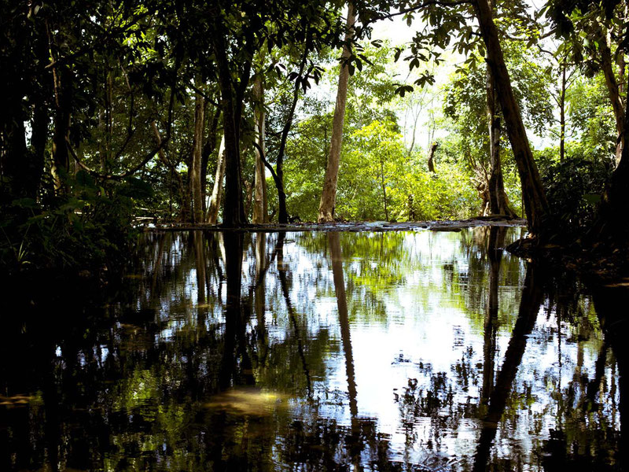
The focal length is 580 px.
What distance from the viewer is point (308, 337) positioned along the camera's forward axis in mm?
3563

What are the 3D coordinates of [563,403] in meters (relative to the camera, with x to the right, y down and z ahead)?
(1.04, 0.70, 2.41)

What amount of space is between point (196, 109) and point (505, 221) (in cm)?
1030

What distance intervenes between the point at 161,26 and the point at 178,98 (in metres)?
0.98

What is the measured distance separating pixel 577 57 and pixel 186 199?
1597cm

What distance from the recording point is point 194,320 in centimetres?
404

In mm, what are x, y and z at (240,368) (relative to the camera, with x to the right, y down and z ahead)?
(-369, 665, 2918)

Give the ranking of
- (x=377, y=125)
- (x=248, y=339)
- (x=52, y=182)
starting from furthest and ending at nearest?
(x=377, y=125) > (x=52, y=182) > (x=248, y=339)

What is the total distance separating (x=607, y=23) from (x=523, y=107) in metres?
12.2

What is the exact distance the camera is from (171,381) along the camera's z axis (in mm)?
2708

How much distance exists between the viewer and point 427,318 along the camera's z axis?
13.5 feet

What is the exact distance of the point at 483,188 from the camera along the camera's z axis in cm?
2335

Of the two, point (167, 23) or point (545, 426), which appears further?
point (167, 23)

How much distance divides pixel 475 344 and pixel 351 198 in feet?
95.4

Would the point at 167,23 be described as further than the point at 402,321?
Yes

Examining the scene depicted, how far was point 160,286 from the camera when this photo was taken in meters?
5.55

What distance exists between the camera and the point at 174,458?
1877mm

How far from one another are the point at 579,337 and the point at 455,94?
1752cm

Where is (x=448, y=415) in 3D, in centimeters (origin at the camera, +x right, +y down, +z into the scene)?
(53, 71, 228)

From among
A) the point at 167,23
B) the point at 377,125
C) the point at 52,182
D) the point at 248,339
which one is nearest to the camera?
the point at 248,339

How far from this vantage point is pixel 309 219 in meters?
31.3

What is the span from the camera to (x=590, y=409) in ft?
7.60

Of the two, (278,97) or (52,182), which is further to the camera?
(278,97)
